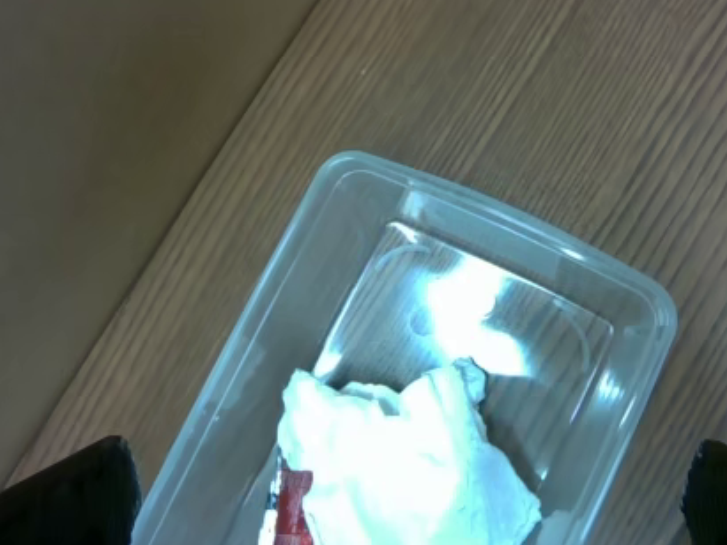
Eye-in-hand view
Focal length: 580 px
(1) From the camera, how far is the surface at [124, 137], in inches? Just the number.
Solution: 14.3
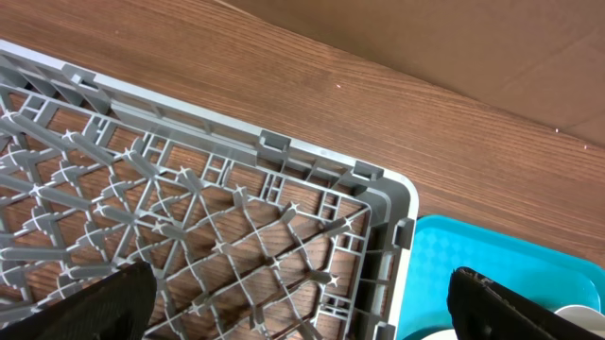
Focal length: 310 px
(2) From the camera, how far is the surface at [461, 213], in inches? Just the number.
Solution: 16.2
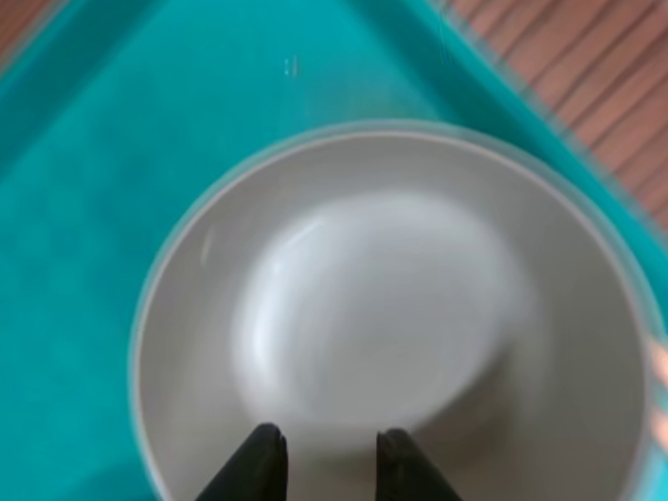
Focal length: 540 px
(3) From the camera, how far is the surface at [463, 370], in inches? Just the number.
Solution: 6.1
